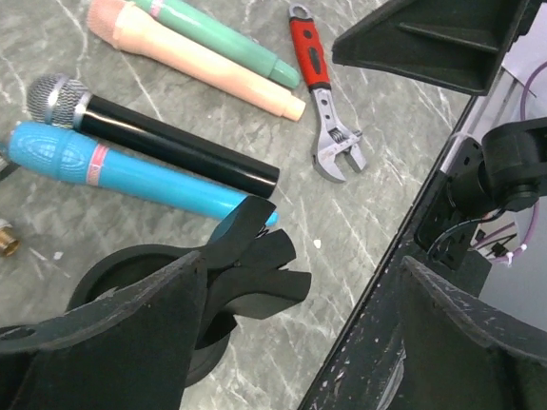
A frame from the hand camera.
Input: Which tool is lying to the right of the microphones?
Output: An adjustable wrench
Input: What's the depth of the black microphone seen at (153, 145) in this frame?
Output: Approximately 39.7 cm.
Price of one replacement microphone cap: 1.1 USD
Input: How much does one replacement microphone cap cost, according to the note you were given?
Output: One replacement microphone cap costs 1.1 USD.
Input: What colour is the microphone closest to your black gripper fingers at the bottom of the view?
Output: That microphone is blue.
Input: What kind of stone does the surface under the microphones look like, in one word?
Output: Marble
